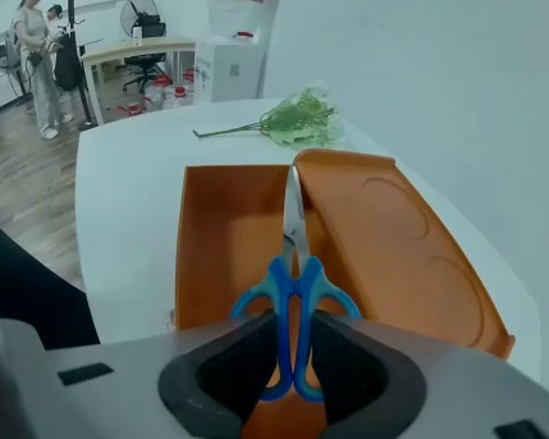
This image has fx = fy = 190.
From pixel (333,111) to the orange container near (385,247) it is 27 cm.
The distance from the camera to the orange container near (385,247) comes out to 14 cm.
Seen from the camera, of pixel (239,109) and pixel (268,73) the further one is pixel (268,73).
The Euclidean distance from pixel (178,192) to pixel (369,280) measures 22 cm.
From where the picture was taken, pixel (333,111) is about 30 cm away.
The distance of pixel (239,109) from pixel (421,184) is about 44 cm.
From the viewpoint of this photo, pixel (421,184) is 37 cm away.
